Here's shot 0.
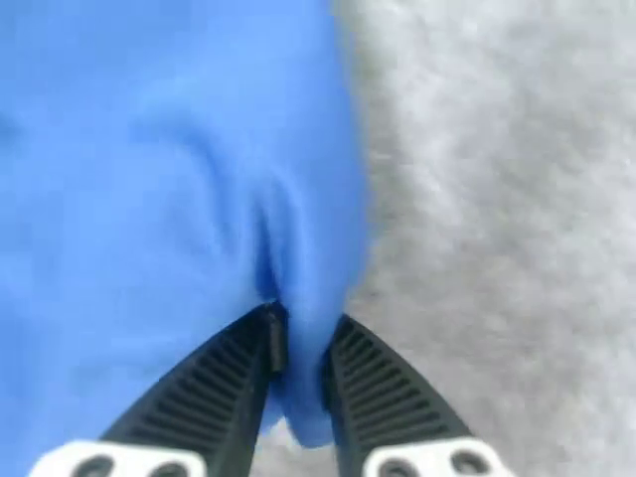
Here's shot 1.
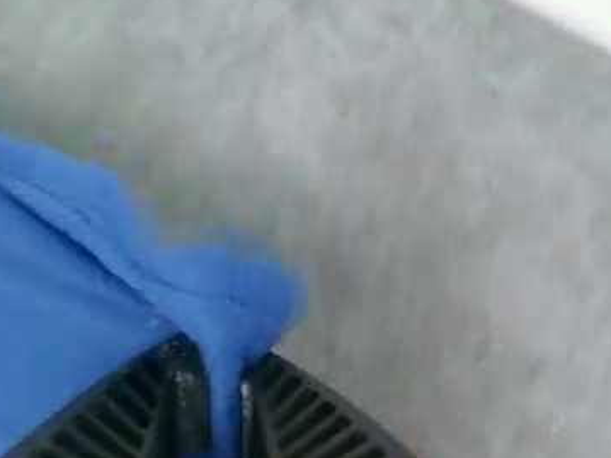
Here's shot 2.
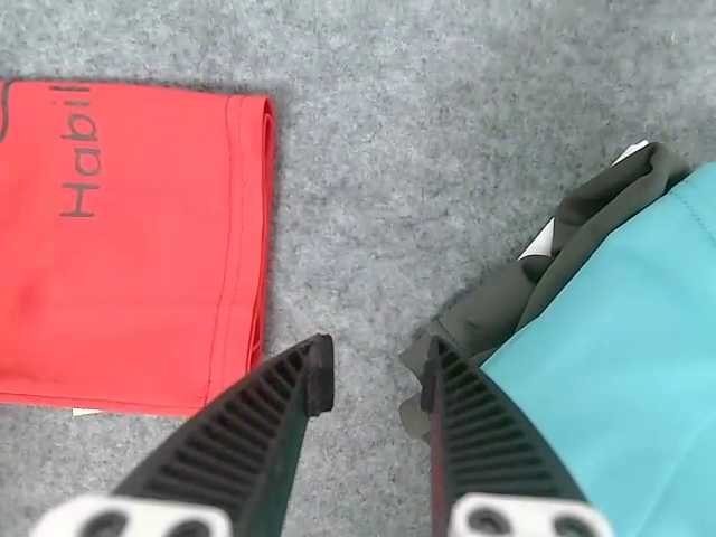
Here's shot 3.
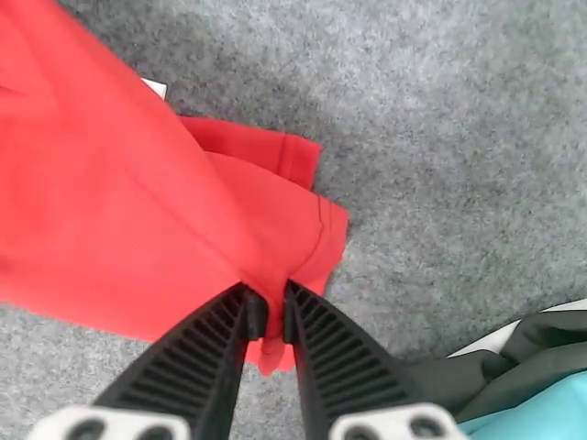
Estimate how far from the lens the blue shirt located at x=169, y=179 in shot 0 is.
Depth: 5.2 inches.
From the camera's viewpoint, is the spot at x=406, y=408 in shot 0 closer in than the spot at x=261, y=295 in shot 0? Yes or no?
Yes
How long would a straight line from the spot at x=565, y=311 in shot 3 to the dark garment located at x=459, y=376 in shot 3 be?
Roughly 2.6 inches in a straight line.
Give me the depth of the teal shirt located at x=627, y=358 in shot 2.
It's roughly 8.1 inches from the lens.
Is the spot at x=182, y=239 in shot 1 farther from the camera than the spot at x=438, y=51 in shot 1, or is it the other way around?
The spot at x=438, y=51 in shot 1, by depth.
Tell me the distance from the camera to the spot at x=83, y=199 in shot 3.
Somewhere near 6.9 inches.
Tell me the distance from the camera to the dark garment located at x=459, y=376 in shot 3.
8.2 inches or so.
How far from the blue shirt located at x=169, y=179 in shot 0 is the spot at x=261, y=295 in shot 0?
Just about 1.7 inches.
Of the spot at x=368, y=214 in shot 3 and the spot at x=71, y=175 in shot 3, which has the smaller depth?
The spot at x=71, y=175 in shot 3 is in front.
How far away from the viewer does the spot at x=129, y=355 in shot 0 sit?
Looks like 5.5 inches.
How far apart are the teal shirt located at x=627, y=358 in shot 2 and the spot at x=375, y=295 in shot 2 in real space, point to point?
Approximately 4.5 inches.
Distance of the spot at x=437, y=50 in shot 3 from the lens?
The depth is 7.8 inches.
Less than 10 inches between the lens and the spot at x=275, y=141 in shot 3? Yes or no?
Yes
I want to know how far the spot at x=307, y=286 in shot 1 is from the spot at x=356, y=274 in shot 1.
Approximately 0.8 inches.
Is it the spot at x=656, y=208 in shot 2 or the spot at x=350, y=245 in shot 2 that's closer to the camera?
Should be the spot at x=656, y=208 in shot 2.
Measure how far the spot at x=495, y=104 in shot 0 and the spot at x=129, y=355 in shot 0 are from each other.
5.5 inches
